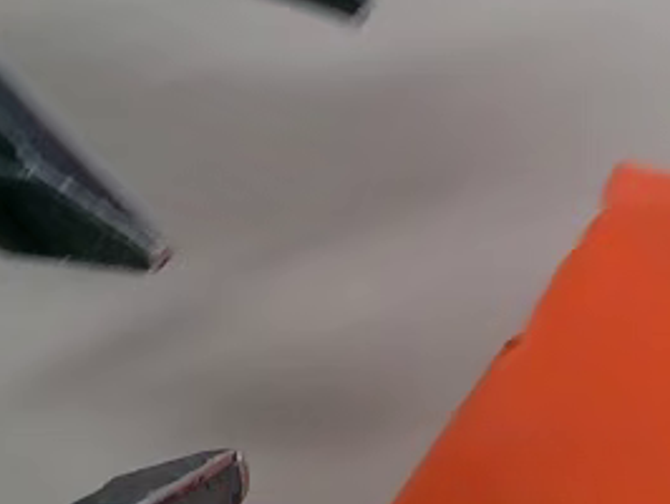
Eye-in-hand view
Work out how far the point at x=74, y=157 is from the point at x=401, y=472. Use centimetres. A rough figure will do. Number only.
8
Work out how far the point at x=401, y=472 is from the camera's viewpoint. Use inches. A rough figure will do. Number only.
6
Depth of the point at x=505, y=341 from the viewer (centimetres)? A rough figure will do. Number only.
18
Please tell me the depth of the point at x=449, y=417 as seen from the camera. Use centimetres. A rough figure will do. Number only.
17
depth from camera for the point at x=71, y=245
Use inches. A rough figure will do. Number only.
5
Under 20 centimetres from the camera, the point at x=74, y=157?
yep
